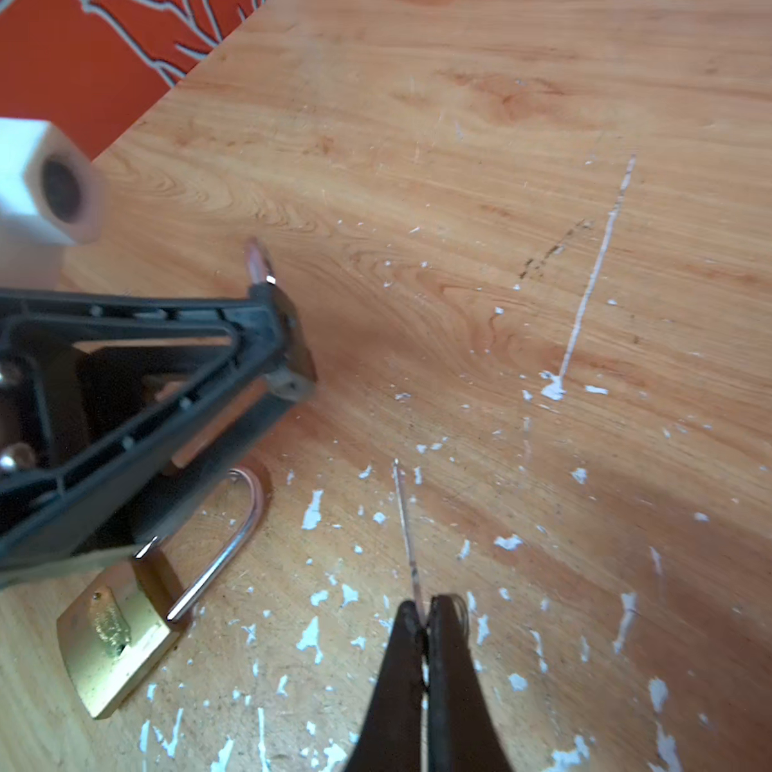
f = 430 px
If the wrist camera were aimed at the brass padlock located at x=113, y=635, which way should it pan to aim at the thin key located at x=406, y=528, right or left?
(A) right
(B) left
Answer:
A
Suppose the thin key located at x=406, y=528 stays put and the brass padlock located at x=113, y=635 gets nudged away from it. Seen from the camera, does the brass padlock located at x=113, y=635 slide right or left?
(A) right
(B) left
Answer:
B
